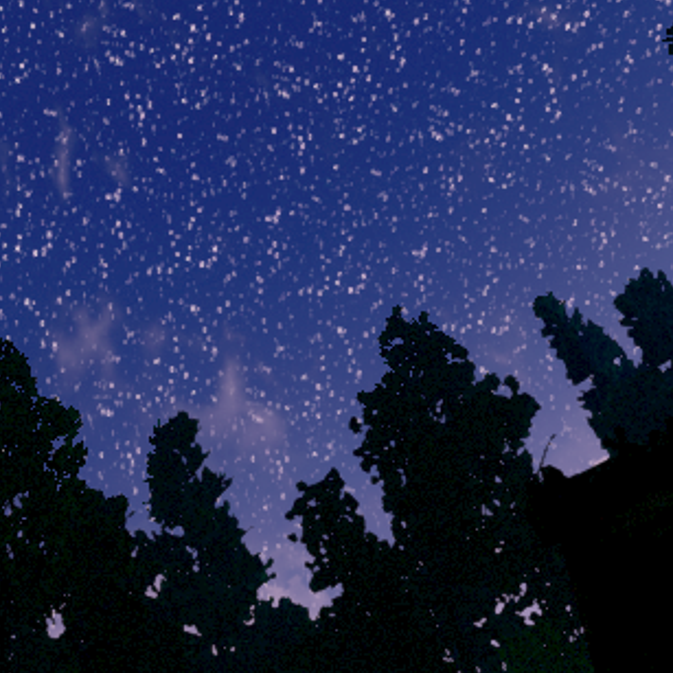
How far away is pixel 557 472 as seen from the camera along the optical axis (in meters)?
9.53

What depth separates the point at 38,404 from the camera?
204ft

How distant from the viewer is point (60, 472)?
59765 mm

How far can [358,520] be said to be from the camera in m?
71.6
